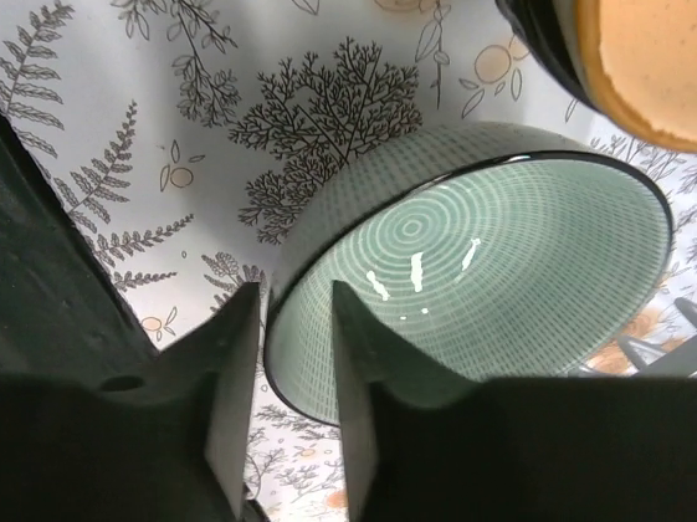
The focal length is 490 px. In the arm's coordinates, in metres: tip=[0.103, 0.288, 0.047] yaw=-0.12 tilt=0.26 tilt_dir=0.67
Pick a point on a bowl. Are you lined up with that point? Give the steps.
Bowl: at (505, 245)
Going straight down, the gripper lands at: (279, 224)
Gap right in the picture ≈ 0.075 m
Gap up in the picture ≈ 0.000 m
Picture right, in the arm's axes = (cos(yaw), sin(yaw)) = (cos(-0.12), sin(-0.12)) = (0.993, -0.120)
Picture up, in the arm's axes = (-sin(yaw), cos(yaw)) = (0.120, 0.993)
Move = gap right × picture right + gap up × picture up = 0.075 × (0.993, -0.120) + 0.000 × (0.120, 0.993) = (0.074, -0.009) m
New position = tip + move = (0.103, 0.288) + (0.074, -0.009) = (0.177, 0.279) m
Length of the move = √(0.074² + (-0.009)²) = 0.075 m
Lined up (within 0.02 m)? 0.075 ≥ 0.02, so no
